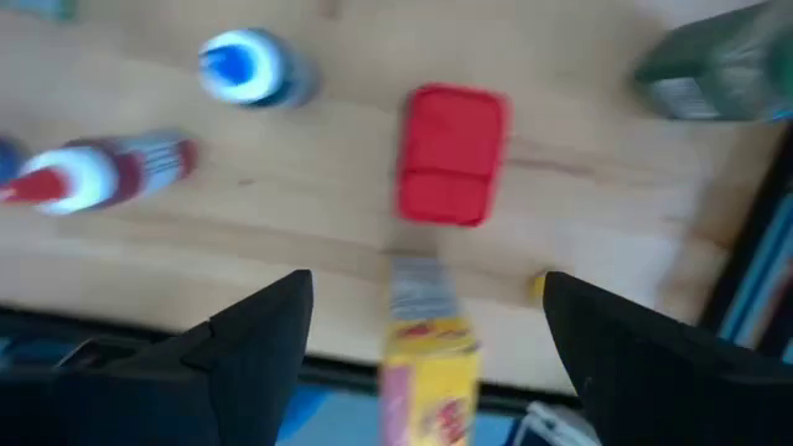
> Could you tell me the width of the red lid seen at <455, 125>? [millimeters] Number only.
46
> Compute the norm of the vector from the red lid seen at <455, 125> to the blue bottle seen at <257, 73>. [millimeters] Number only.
88
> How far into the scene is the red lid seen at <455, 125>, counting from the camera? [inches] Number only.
7.3
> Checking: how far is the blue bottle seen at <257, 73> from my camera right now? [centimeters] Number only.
16.4
